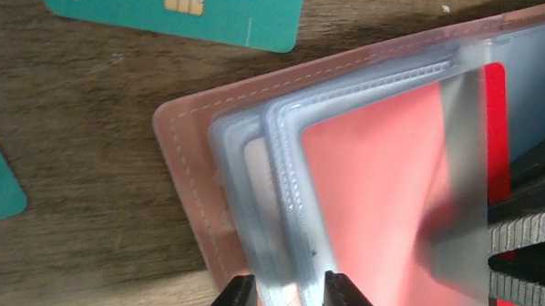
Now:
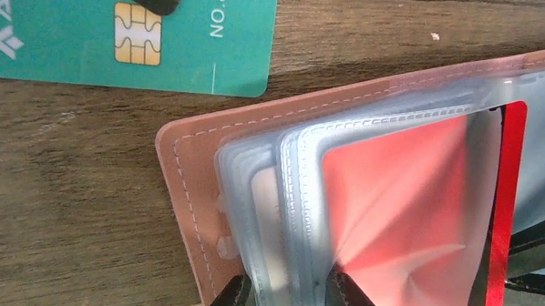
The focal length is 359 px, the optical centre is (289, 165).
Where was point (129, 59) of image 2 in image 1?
[176, 8]
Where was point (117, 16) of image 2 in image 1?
out of view
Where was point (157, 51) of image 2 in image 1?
[200, 2]
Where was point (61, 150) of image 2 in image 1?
[109, 90]
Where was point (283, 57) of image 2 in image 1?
[311, 18]
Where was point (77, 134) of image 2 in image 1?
[125, 75]
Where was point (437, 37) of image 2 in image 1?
[447, 10]
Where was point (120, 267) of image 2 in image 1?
[152, 208]
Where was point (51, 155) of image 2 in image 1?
[100, 93]
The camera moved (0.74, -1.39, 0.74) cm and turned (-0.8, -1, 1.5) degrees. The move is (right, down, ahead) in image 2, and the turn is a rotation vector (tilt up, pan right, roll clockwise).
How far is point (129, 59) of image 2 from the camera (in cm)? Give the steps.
Match in image 1: (176, 8)
Lens distortion: small
Without the rotation = (176, 8) rotated by (0.8, 1, -1.5) degrees = (178, 6)
Shift in y = 6 - 59 = -53 px
Pixels from centre = 6 - 165 = -159 px
Depth = (focal length * move down - pixels from centre * move ahead) / shift = (359 * (-1.39) - (-159) * 0.74) / (-53) = (-499.01 - (-117.66)) / (-53) = -381.35 / (-53) = 7.2 cm
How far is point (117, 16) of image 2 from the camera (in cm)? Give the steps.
Match in image 1: out of view, so can't triangulate
Estimated depth ≈ 6.7 cm
